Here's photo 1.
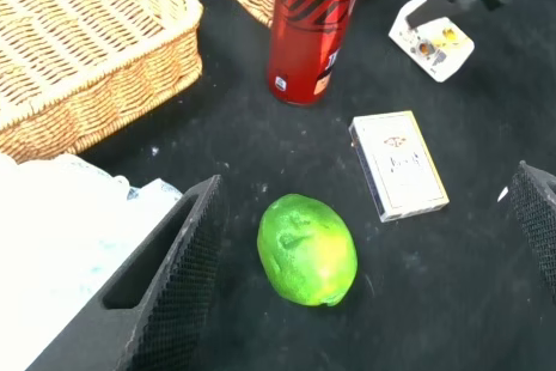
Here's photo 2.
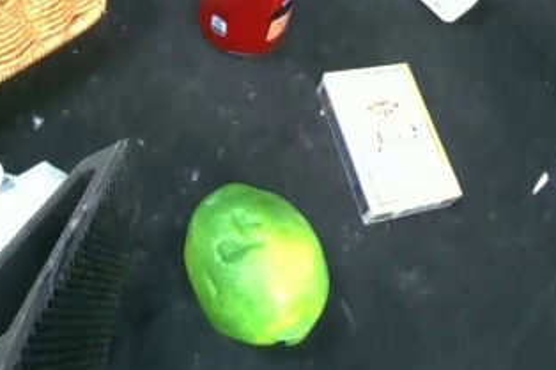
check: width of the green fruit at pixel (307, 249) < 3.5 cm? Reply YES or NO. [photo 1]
NO
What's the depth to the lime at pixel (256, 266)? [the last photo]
25 cm
